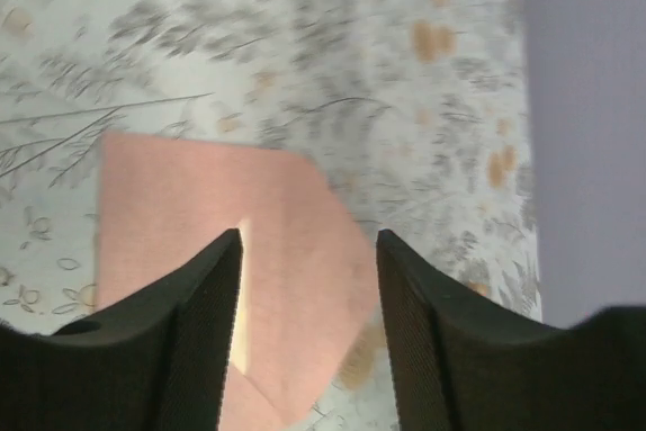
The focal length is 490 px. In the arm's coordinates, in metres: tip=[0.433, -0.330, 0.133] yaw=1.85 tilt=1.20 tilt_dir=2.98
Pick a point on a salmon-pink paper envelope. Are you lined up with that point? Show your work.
Salmon-pink paper envelope: at (187, 189)
Going straight down, the gripper lands at: (135, 233)
Gap right in the image: about 0.025 m
Gap up in the image: about 0.022 m
Image right, in the arm's axes = (cos(yaw), sin(yaw)) = (cos(1.85), sin(1.85)) = (-0.276, 0.961)
Image up, in the arm's axes = (-sin(yaw), cos(yaw)) = (-0.961, -0.276)
Move = gap right * image right + gap up * image up = 0.025 * (-0.276, 0.961) + 0.022 * (-0.961, -0.276) = (-0.028, 0.018) m
Target = tip + move = (0.433, -0.330) + (-0.028, 0.018) = (0.405, -0.312) m
Length of the move = sqrt((-0.028)^2 + 0.018^2) = 0.033 m
Lined up (within 0.02 m)? 0.033 >= 0.02, so no
